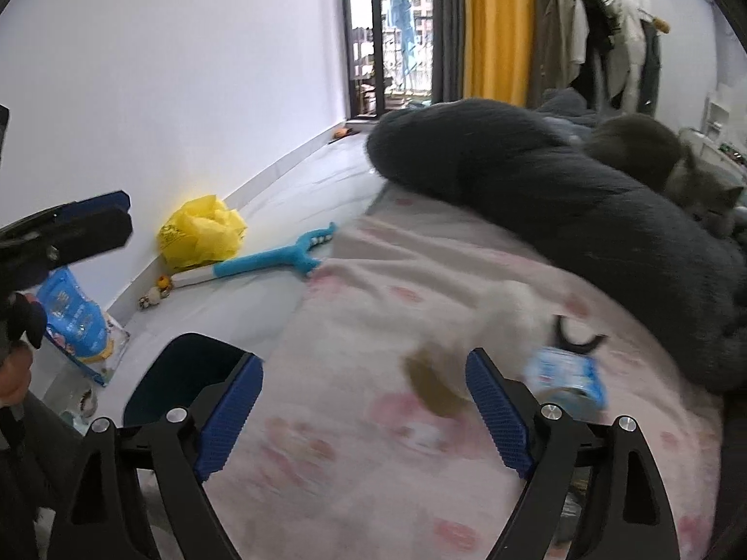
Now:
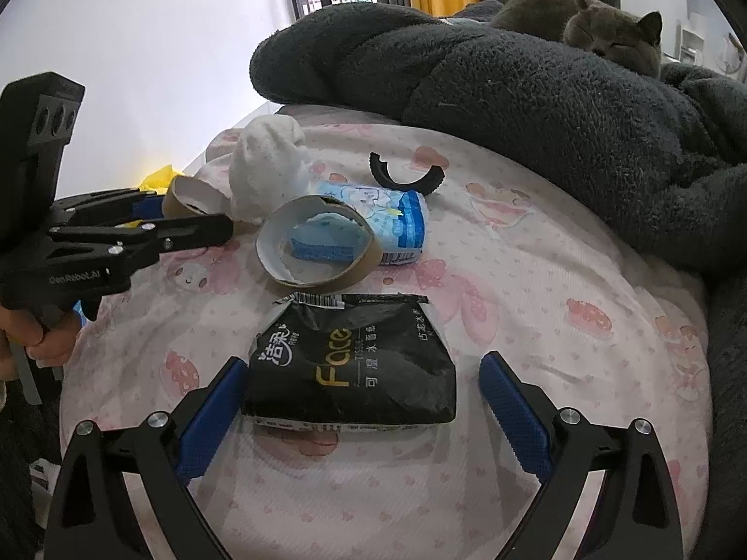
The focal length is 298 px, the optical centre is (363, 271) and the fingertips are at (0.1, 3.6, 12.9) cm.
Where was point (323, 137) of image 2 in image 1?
[492, 268]
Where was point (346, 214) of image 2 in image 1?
[570, 391]
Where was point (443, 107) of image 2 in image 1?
[589, 257]
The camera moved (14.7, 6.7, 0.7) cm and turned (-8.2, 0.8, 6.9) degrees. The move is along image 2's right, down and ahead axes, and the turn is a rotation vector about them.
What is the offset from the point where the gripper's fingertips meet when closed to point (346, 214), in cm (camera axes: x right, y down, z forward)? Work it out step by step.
Match in image 1: (570, 391)
Lens distortion: too large to triangulate
Depth by eye ≈ 13.9 cm
Right of the camera = (x - centre x) × depth / focal length = (346 - 363) × 13.9 / 298 = -0.8 cm
Down from the camera = (y - centre y) × depth / focal length = (214 - 271) × 13.9 / 298 = -2.7 cm
Offset = (right, down, depth) - fingertips = (-0.8, -2.7, 13.9) - (0.1, 3.6, 12.9) = (-0.9, -6.3, 1.0) cm
Between the fingers? no
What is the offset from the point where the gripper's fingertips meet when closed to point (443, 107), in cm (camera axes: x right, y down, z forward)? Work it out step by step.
Match in image 1: (589, 257)
Lens distortion: too large to triangulate
Depth by eye ≈ 22.4 cm
Right of the camera ≈ 7.0 cm
Down from the camera ≈ -14.3 cm
Offset = (right, down, depth) - fingertips = (7.0, -14.3, 22.4) - (0.1, 3.6, 12.9) = (6.9, -17.9, 9.5) cm
Between the fingers? no
